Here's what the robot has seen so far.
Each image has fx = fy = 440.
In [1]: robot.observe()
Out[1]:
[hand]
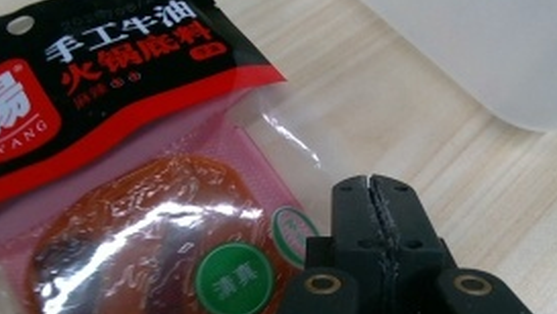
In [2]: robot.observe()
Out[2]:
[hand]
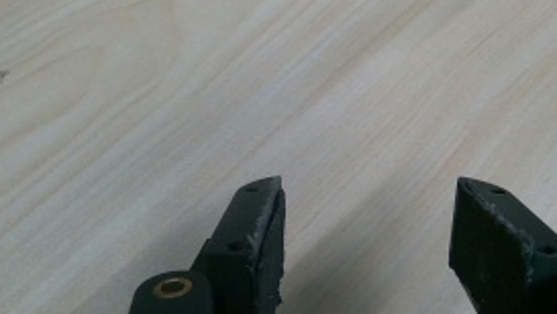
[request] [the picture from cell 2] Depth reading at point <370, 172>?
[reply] 14.0 cm
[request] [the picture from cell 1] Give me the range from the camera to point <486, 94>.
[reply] 13.2 cm
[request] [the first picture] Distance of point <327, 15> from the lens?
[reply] 16.0 cm
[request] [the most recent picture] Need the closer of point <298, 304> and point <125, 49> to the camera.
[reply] Point <298, 304>
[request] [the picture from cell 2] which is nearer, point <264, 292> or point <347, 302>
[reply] Point <264, 292>
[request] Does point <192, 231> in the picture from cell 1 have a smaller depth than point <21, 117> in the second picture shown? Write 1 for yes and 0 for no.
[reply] 1
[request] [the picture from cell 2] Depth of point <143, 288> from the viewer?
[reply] 7.0 cm
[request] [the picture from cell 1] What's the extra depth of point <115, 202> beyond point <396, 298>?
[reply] 4.1 cm
